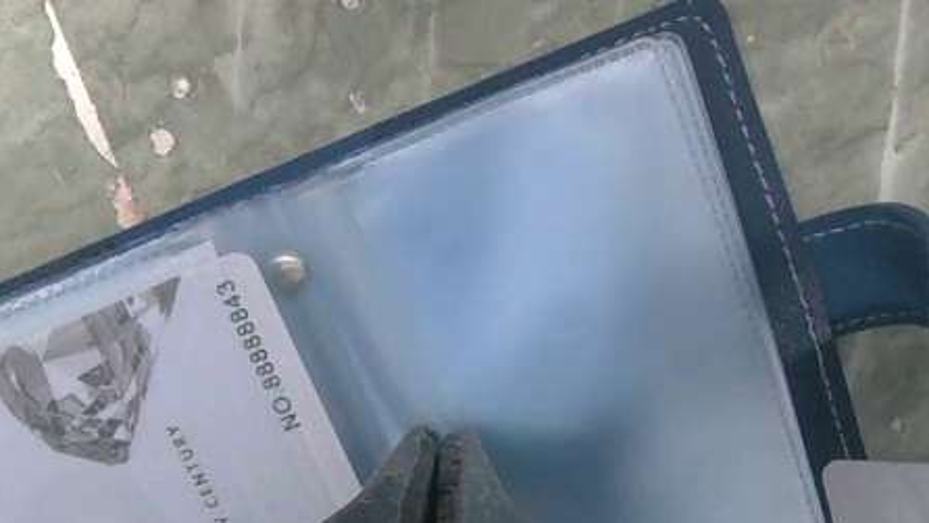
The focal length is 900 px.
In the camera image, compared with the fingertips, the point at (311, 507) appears lower.
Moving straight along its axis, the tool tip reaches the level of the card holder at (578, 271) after 0.02m.
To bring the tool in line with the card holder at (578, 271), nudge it right.
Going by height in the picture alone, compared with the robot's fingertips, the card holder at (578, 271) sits higher.
